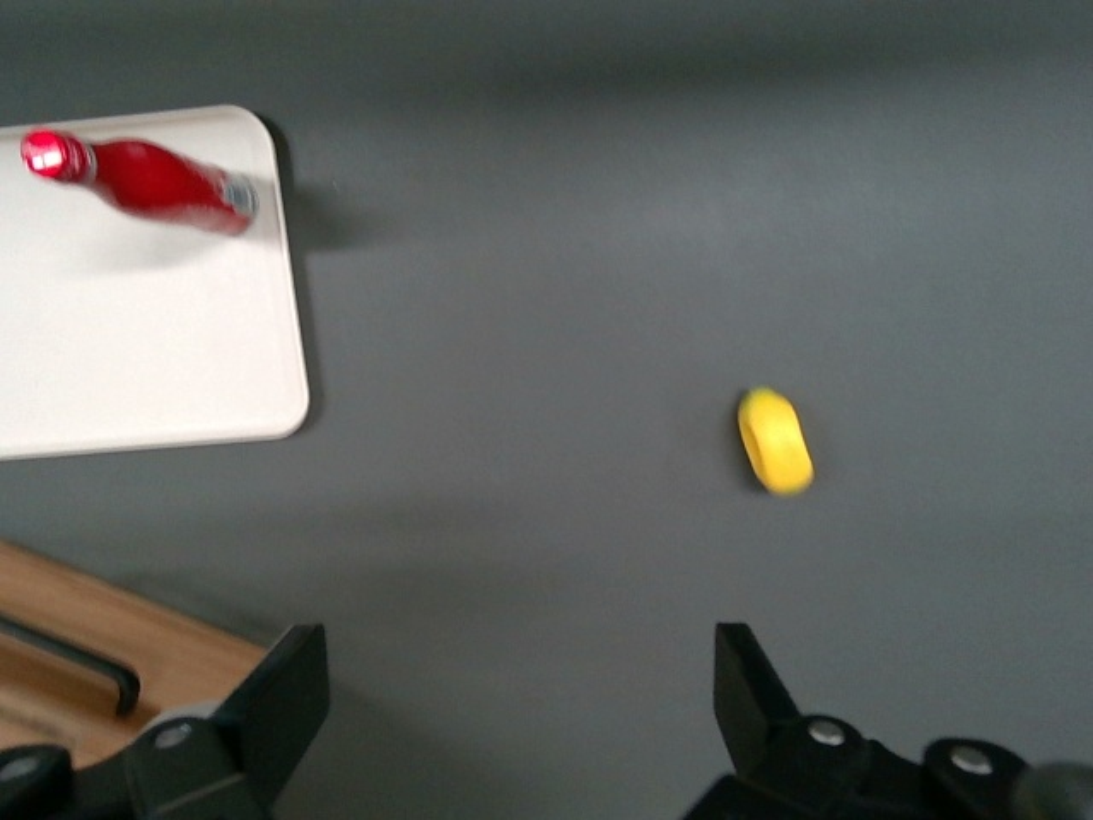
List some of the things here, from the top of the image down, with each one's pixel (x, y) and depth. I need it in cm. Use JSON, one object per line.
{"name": "red bottle", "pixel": [147, 180], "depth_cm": 41.2}
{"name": "white tray", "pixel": [118, 330], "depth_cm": 55.4}
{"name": "yellow computer mouse", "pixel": [776, 450], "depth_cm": 51.0}

